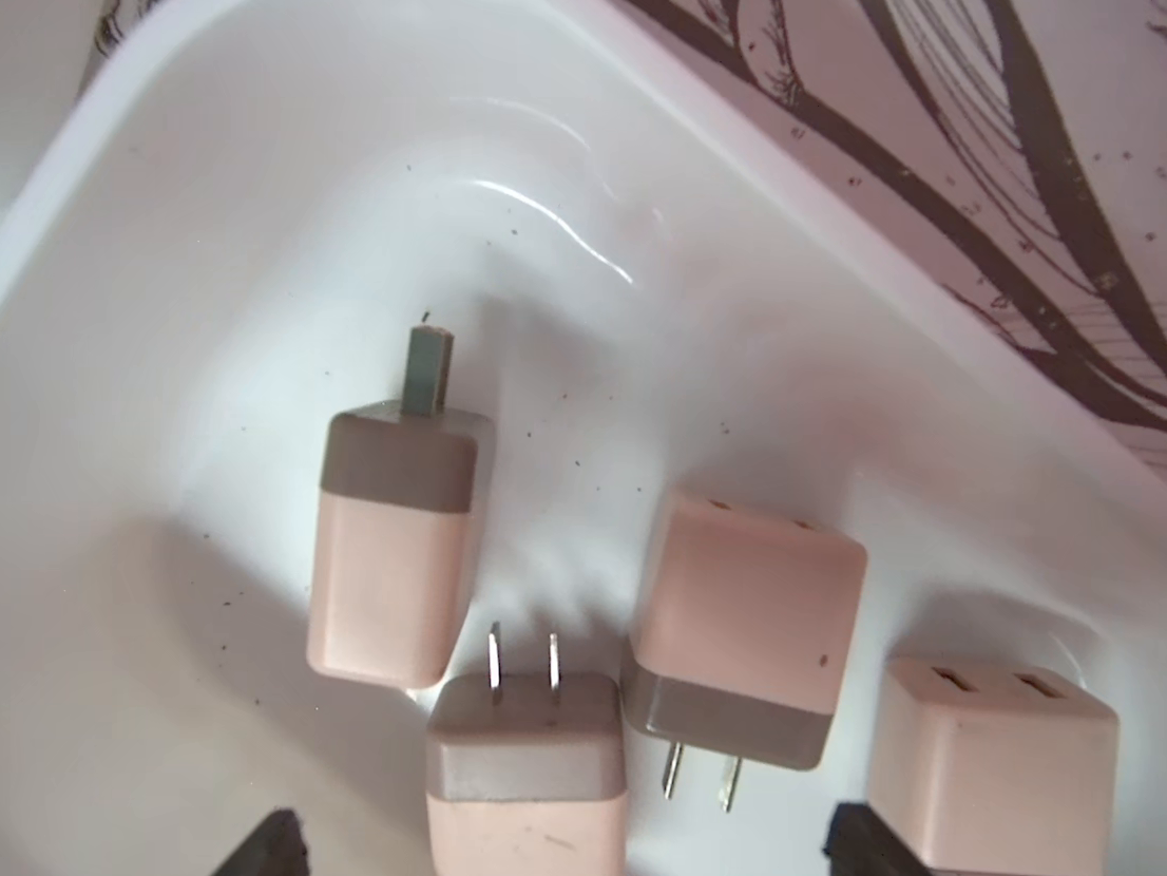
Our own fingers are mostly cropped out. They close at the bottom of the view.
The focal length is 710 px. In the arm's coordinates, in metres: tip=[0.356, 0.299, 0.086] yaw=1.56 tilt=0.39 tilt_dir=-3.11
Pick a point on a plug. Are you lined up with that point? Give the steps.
Plug: at (524, 747)
Where the gripper would land: (579, 658)
Gap right in the image ≈ -0.011 m
Gap up in the image ≈ -0.008 m
Image right, in the arm's axes = (cos(yaw), sin(yaw)) = (cos(1.56), sin(1.56)) = (0.011, 1.000)
Image up, in the arm's axes = (-sin(yaw), cos(yaw)) = (-1.000, 0.011)
Move = gap right × image right + gap up × image up = -0.011 × (0.011, 1.000) + (-0.008) × (-1.000, 0.011) = (0.008, -0.011) m
Target = tip + move = (0.356, 0.299) + (0.008, -0.011) = (0.364, 0.288) m
Distance to move = √(0.008² + (-0.011)²) = 0.014 m
Lined up (within 0.02 m)? 0.014 < 0.02, so yes
